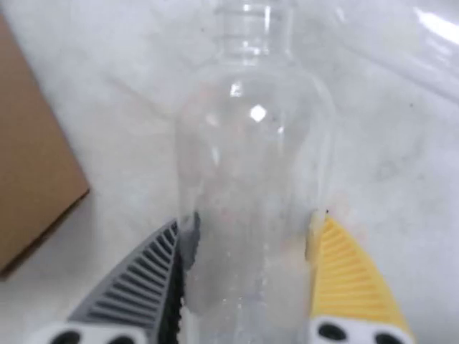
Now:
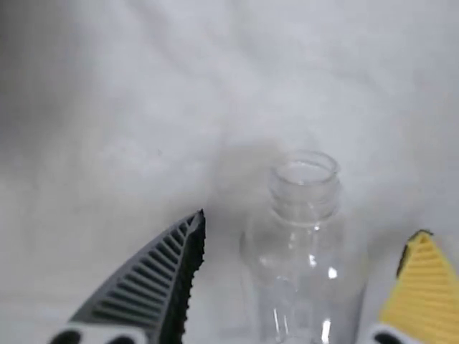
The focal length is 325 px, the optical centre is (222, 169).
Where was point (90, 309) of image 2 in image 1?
on the gripper
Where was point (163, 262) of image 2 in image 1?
on the gripper
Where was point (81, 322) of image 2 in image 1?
on the gripper
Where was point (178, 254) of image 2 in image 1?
on the gripper
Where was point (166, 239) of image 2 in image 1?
on the gripper
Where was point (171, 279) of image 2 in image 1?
on the gripper
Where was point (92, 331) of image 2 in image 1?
on the gripper
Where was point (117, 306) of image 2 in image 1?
on the gripper
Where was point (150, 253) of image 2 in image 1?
on the gripper
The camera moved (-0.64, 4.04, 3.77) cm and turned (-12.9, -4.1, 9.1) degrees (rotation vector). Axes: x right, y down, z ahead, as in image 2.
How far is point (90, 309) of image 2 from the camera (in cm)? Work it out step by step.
In image 1: it moves with the camera, so can't triangulate
Estimated depth: about 8.3 cm
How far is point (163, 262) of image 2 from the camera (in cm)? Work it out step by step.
In image 1: it moves with the camera, so can't triangulate
Estimated depth: about 9.8 cm
